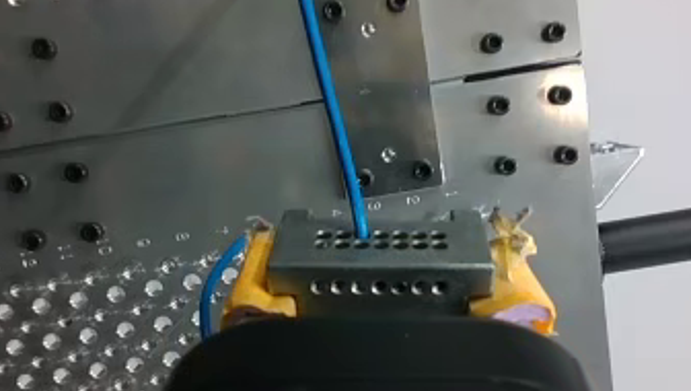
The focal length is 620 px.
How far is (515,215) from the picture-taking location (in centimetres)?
33.6

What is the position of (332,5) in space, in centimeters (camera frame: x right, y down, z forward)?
(-0.7, -9.7, 32.2)

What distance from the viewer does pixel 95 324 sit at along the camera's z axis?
0.354 metres

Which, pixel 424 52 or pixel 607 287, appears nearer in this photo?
pixel 424 52

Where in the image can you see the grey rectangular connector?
(381, 260)

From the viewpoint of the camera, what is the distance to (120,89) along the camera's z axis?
33.8 cm

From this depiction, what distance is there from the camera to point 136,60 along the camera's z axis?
13.19 inches

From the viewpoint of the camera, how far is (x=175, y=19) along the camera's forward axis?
331 millimetres

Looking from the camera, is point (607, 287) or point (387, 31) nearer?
point (387, 31)

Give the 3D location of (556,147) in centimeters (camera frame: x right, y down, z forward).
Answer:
(11.4, -2.6, 33.0)

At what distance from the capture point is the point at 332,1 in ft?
1.056

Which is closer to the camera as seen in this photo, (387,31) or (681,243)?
(387,31)

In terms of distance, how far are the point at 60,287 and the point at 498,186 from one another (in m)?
0.249

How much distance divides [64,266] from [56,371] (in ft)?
0.198

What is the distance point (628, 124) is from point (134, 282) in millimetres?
294

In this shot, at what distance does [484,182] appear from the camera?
334mm

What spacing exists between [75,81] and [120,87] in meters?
0.023

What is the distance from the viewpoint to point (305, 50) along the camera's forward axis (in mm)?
329
